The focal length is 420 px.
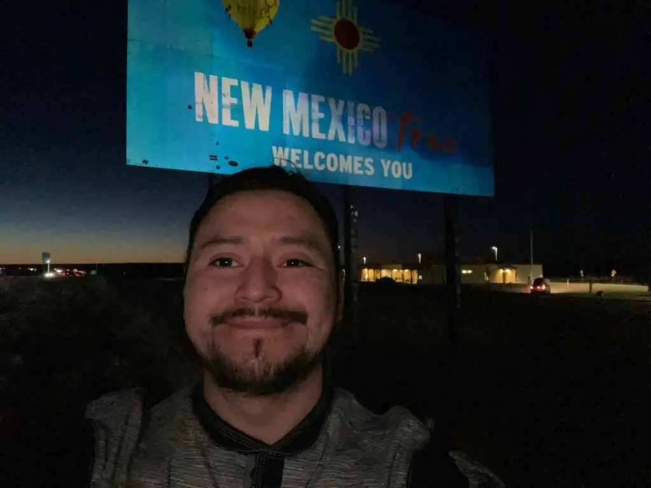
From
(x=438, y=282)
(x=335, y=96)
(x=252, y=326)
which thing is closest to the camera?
(x=252, y=326)

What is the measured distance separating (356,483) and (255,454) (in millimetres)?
363

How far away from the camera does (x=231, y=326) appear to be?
148 cm

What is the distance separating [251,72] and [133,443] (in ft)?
11.9

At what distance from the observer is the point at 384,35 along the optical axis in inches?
194

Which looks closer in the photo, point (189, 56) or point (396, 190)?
point (189, 56)

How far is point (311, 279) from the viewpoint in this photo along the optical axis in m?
1.60

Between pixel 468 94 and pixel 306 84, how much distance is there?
2448 mm

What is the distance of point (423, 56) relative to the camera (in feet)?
17.1

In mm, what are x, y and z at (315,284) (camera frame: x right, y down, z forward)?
(-37, 154, 1598)

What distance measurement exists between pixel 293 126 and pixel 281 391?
133 inches

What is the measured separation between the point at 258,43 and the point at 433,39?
2388 mm

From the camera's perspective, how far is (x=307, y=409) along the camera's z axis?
5.23 ft

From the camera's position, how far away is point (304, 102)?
441 cm

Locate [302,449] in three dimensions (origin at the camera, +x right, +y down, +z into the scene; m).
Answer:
(-0.08, 0.73, 1.50)

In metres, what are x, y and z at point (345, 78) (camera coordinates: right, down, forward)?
(0.22, -1.83, 4.64)

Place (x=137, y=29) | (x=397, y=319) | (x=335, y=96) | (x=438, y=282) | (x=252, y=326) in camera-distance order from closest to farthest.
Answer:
(x=252, y=326) → (x=137, y=29) → (x=335, y=96) → (x=397, y=319) → (x=438, y=282)

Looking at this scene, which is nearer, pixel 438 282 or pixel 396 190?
pixel 396 190

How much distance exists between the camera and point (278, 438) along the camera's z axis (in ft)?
5.09

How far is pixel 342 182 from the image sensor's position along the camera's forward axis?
15.3 ft

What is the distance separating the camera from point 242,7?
13.5ft

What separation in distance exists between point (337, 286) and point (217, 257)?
0.53 metres
